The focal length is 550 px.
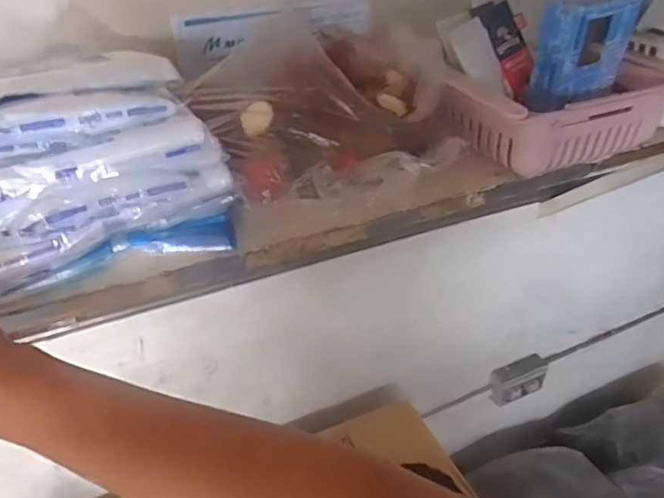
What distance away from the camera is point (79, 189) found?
318mm

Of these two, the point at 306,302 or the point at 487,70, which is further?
the point at 306,302

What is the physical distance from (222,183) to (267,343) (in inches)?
20.90

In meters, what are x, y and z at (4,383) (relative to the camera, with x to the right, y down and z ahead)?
(-0.153, 0.063, 0.254)

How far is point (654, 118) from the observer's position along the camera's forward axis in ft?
1.64

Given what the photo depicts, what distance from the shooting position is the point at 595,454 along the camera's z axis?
50.16 inches

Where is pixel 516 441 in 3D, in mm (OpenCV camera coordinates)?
(436, 458, 1308)

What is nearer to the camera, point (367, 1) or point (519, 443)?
point (367, 1)

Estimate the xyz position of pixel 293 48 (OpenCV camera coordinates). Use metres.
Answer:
(-0.030, -0.157, 0.433)

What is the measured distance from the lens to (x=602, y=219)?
123.1 cm

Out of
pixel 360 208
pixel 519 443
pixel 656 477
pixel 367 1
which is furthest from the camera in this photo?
pixel 519 443

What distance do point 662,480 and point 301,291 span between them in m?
0.91

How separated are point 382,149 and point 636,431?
1.27 m

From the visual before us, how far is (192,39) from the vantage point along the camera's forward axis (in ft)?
1.87

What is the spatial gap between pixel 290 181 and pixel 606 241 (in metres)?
1.11

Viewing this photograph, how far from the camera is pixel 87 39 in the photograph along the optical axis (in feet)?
1.77

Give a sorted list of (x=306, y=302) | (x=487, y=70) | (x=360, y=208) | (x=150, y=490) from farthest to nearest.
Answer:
(x=306, y=302)
(x=487, y=70)
(x=360, y=208)
(x=150, y=490)

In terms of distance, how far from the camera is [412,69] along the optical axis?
0.48m

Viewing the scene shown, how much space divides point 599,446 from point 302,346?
822 mm

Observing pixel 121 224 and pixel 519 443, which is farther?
pixel 519 443

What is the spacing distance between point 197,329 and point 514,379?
0.71 m

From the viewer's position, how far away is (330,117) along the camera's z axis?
41.3cm

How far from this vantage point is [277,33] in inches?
17.41
